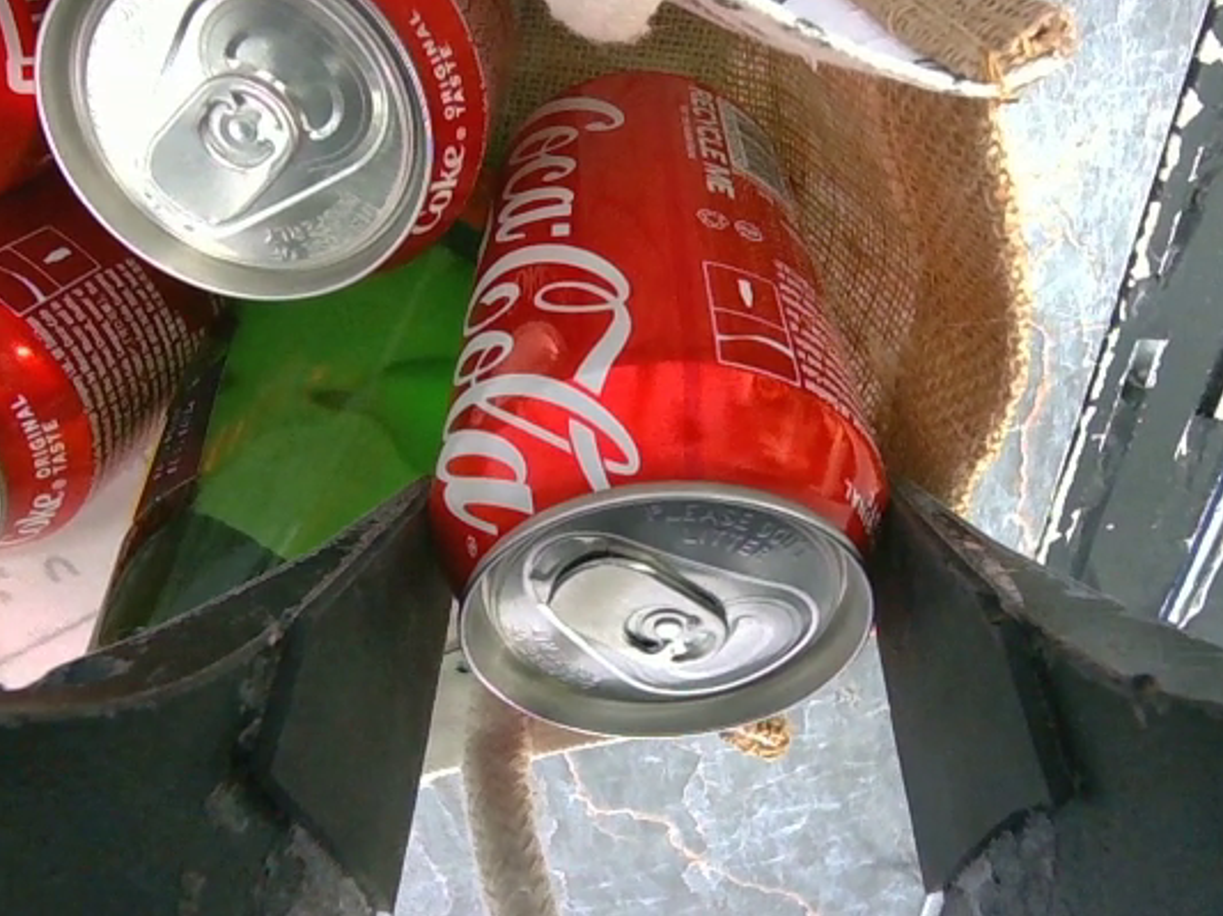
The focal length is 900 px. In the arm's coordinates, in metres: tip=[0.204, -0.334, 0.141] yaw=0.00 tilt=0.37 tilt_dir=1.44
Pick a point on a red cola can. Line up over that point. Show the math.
Red cola can: pixel (657, 497)
Where the gripper would land: (660, 483)
Offset right in the image ≈ -0.001 m
Offset up in the image ≈ 0.025 m
Image right, in the arm's axes = (cos(yaw), sin(yaw)) = (cos(0.00), sin(0.00)) = (1.000, 0.000)
Image up, in the arm's axes = (-sin(yaw), cos(yaw)) = (0.000, 1.000)
Move = offset right * image right + offset up * image up = -0.001 * (1.000, 0.000) + 0.025 * (0.000, 1.000) = (-0.001, 0.025) m
Goal = tip + move = (0.204, -0.334) + (-0.001, 0.025) = (0.203, -0.309) m
Length of the move = sqrt((-0.001)^2 + 0.025^2) = 0.025 m
Already lined up (within 0.02 m)? 0.025 >= 0.02, so no
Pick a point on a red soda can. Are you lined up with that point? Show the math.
Red soda can: pixel (60, 340)
Where the gripper would land: (660, 483)
Offset right in the image ≈ -0.106 m
Offset up in the image ≈ 0.017 m
Image right, in the arm's axes = (cos(yaw), sin(yaw)) = (cos(0.00), sin(0.00)) = (1.000, 0.000)
Image up, in the arm's axes = (-sin(yaw), cos(yaw)) = (0.000, 1.000)
Move = offset right * image right + offset up * image up = -0.106 * (1.000, 0.000) + 0.017 * (0.000, 1.000) = (-0.106, 0.017) m
Goal = tip + move = (0.204, -0.334) + (-0.106, 0.017) = (0.098, -0.317) m
Length of the move = sqrt((-0.106)^2 + 0.017^2) = 0.107 m
Lined up (within 0.02 m)? 0.107 >= 0.02, so no
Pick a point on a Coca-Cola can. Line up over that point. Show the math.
Coca-Cola can: pixel (271, 65)
Where the gripper would land: (660, 483)
Offset right in the image ≈ -0.051 m
Offset up in the image ≈ 0.067 m
Image right, in the arm's axes = (cos(yaw), sin(yaw)) = (cos(0.00), sin(0.00)) = (1.000, 0.000)
Image up, in the arm's axes = (-sin(yaw), cos(yaw)) = (0.000, 1.000)
Move = offset right * image right + offset up * image up = -0.051 * (1.000, 0.000) + 0.067 * (0.000, 1.000) = (-0.051, 0.067) m
Goal = tip + move = (0.204, -0.334) + (-0.051, 0.067) = (0.153, -0.267) m
Length of the move = sqrt((-0.051)^2 + 0.067^2) = 0.084 m
Already lined up (within 0.02 m)? 0.084 >= 0.02, so no
